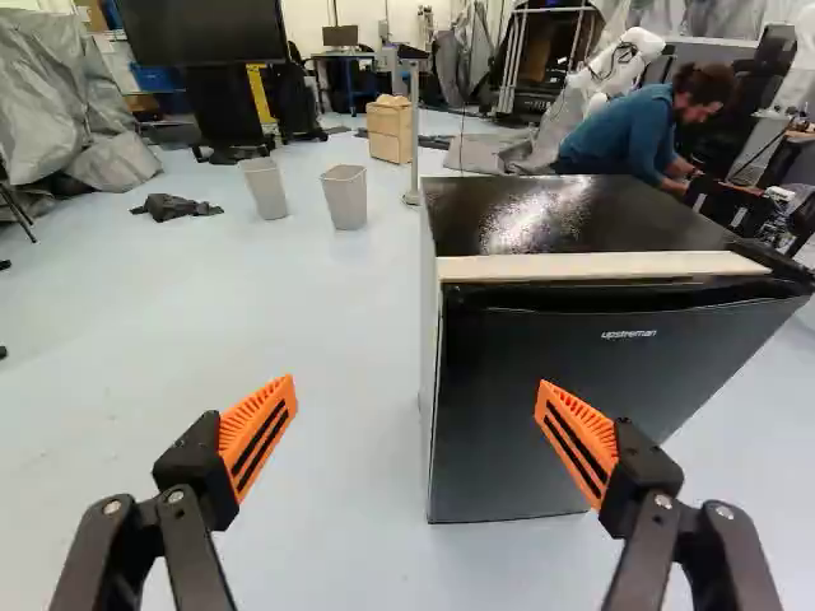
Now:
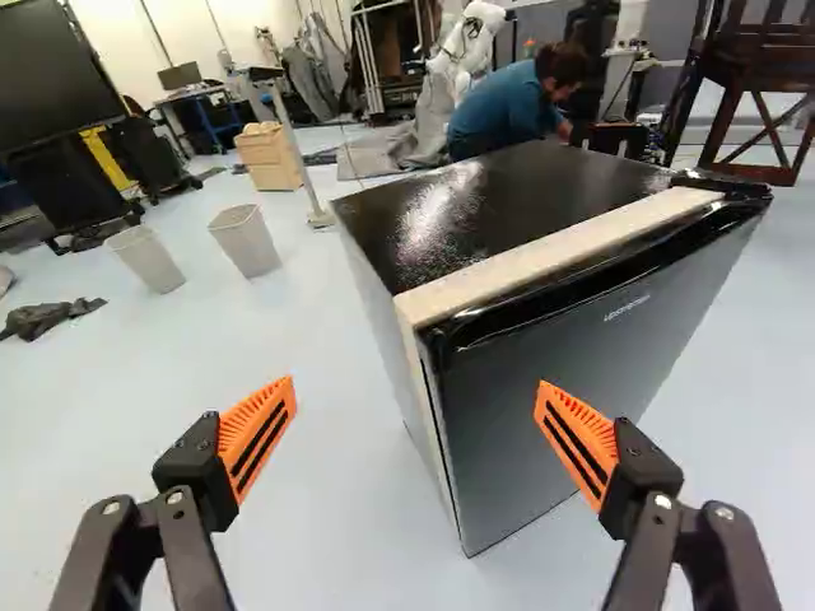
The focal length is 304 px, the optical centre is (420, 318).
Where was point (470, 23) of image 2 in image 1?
[625, 47]
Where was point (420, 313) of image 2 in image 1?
[450, 273]
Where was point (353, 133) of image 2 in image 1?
[474, 126]
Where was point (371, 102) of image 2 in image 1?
[501, 101]
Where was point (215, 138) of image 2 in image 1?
[351, 100]
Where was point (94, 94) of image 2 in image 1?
[267, 34]
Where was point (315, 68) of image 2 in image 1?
[460, 55]
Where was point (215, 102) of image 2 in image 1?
[362, 67]
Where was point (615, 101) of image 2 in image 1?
[751, 164]
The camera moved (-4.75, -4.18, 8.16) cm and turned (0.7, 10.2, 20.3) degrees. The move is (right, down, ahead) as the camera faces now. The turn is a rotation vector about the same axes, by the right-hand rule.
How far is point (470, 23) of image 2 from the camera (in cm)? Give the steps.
In image 1: (625, 47)
Lens distortion: too large to triangulate
Depth ≈ 182.1 cm
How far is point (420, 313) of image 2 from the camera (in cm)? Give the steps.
In image 1: (450, 273)
Lens distortion: small
With the camera's turn undone = (450, 273) rotated by (-0.7, -10.2, -20.3) degrees = (380, 279)
Disparity in x = 380 - 420 = -40 px
Pixels from centre = 380 - 420 = -40 px
Depth = (focal length × move right - pixels from centre × move ahead) / disparity = (304 × (-4.75) - (-40) × 8.16) / (-40) = (-1444 - (-326.4)) / (-40) = -1117.6 / (-40) = 27.9 cm
